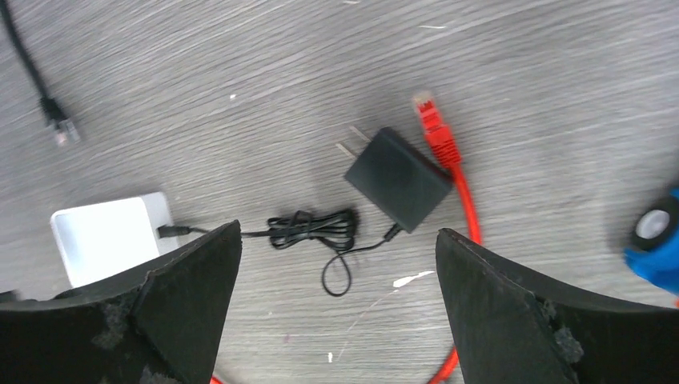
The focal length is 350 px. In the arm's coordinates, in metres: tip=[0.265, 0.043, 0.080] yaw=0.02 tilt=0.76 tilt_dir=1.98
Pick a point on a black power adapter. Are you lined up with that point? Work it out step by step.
Black power adapter: pixel (392, 174)
Where the gripper would land, going straight down: (374, 200)
Error right in the image ≈ 0.015 m
Error up in the image ≈ 0.021 m
Image right, in the arm's axes = (cos(yaw), sin(yaw)) = (cos(0.02), sin(0.02)) = (1.000, 0.020)
Image up, in the arm's axes = (-sin(yaw), cos(yaw)) = (-0.020, 1.000)
Move = error right × image right + error up × image up = 0.015 × (1.000, 0.020) + 0.021 × (-0.020, 1.000) = (0.015, 0.021) m
Goal = tip + move = (0.265, 0.043) + (0.015, 0.021) = (0.280, 0.064) m
Distance to move = √(0.015² + 0.021²) = 0.026 m
Lined up (within 0.02 m)? 0.026 ≥ 0.02, so no
